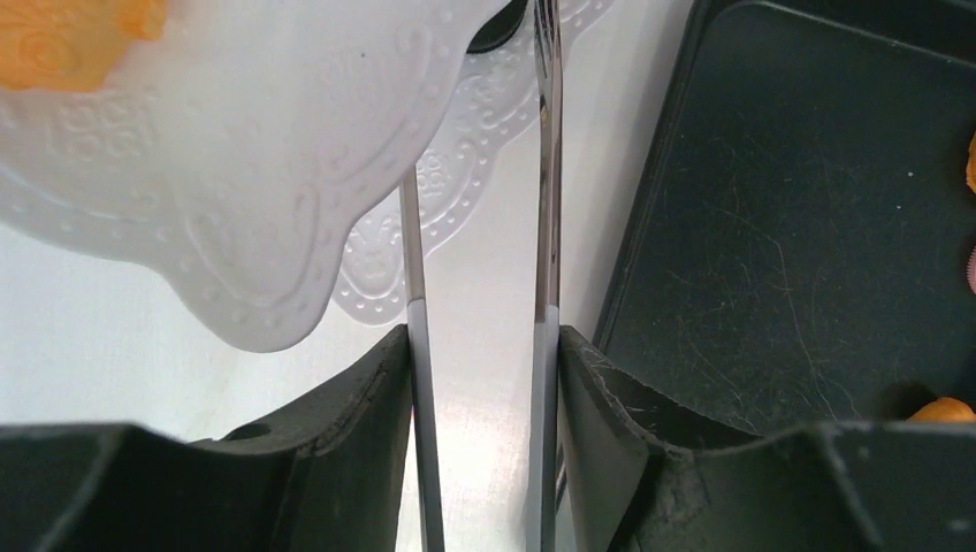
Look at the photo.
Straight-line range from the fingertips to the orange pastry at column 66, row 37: 113 millimeters.
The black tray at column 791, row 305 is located 185 millimeters from the end effector's fingertips.
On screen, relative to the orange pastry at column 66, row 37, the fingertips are lower.
